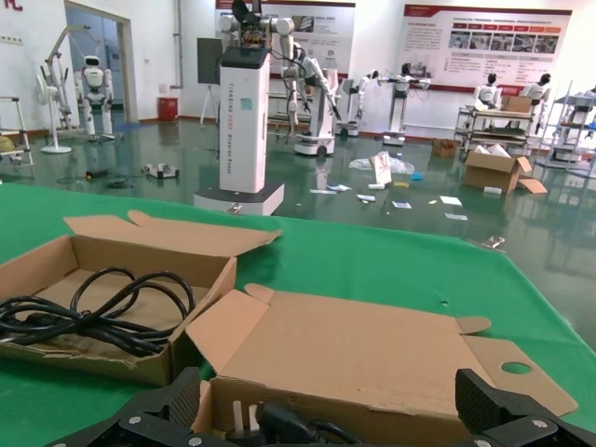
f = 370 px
As the crow flies, point (99, 54) to the black plug at pixel (280, 424) is 7.12 meters.
The depth of the black plug at pixel (280, 424) is 0.25 meters.
The estimated depth of point (399, 399) from the camera is 0.28 meters.
The camera is separated from point (490, 188) by 4.45 meters.
The camera is separated from point (216, 152) by 5.35 meters.
Point (90, 184) lies at roughly 3.62 meters from the camera.
The z-distance from the camera to point (99, 54) is 5.87 meters.
